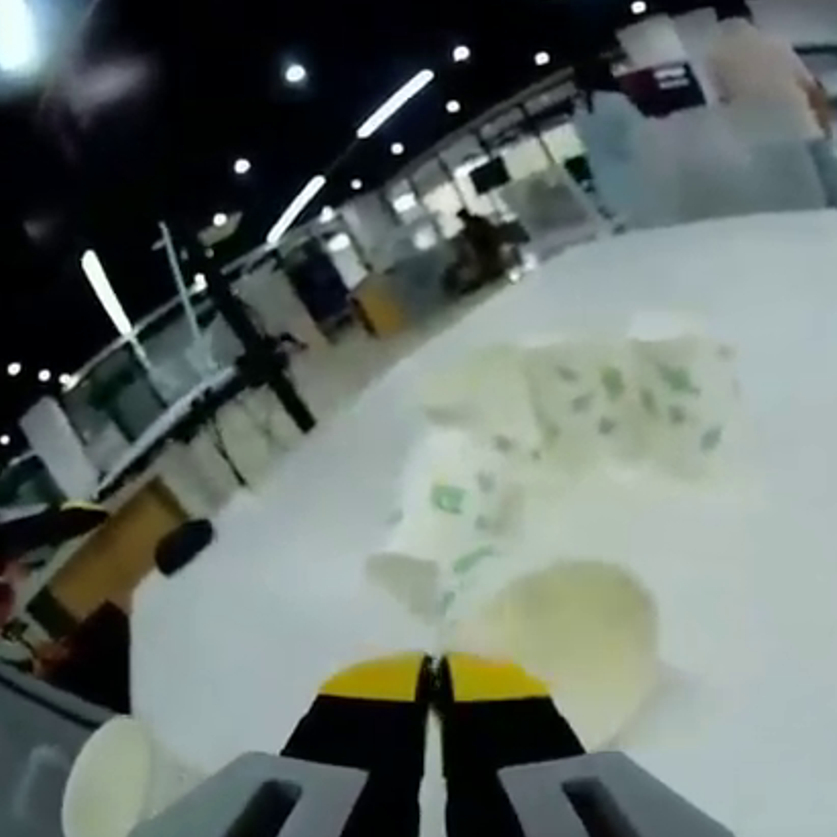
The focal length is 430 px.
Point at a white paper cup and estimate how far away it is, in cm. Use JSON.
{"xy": [455, 516], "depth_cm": 21.5}
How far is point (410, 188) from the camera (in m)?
5.147
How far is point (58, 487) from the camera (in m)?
4.292
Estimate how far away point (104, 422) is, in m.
4.855
